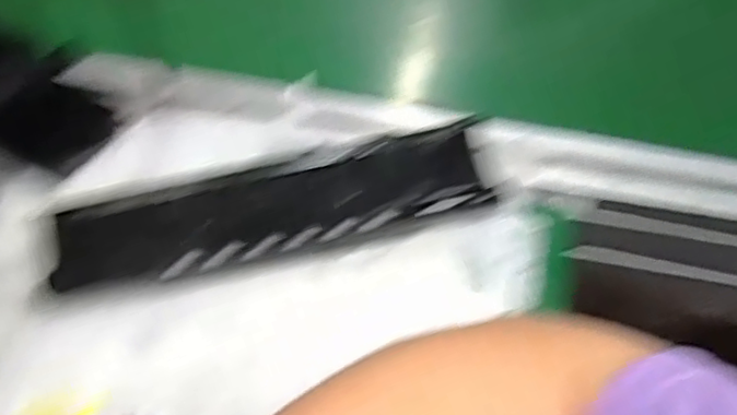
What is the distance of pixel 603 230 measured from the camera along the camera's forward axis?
44.3 cm

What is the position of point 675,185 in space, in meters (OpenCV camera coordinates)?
(0.180, -0.013, 0.413)

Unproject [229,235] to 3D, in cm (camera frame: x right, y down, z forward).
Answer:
(-7.6, 1.5, 38.6)

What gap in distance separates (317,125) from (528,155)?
0.13m

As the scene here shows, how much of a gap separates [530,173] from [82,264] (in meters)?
0.26

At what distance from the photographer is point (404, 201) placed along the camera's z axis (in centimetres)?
39.3

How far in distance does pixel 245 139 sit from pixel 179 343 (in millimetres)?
137

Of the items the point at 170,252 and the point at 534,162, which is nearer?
the point at 170,252

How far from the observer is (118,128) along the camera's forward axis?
1.431ft

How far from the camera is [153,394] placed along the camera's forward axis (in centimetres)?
33.2

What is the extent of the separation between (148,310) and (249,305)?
5.1cm

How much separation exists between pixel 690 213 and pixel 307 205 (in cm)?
22.0

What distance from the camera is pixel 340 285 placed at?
0.38 meters

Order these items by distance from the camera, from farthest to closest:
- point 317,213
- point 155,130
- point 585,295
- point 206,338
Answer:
point 585,295, point 155,130, point 317,213, point 206,338

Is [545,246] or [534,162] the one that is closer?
[545,246]

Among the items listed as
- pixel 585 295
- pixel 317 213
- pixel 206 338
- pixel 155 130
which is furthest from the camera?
pixel 585 295

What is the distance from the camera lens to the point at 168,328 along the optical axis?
35.7 centimetres

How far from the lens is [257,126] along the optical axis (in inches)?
17.38

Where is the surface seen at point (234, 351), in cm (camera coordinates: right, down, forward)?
(-6.7, 7.2, 35.3)

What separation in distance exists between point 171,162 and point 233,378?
0.14 meters

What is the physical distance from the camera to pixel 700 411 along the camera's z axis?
0.738 feet

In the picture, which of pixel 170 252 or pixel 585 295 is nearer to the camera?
pixel 170 252

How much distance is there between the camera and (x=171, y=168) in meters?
0.41
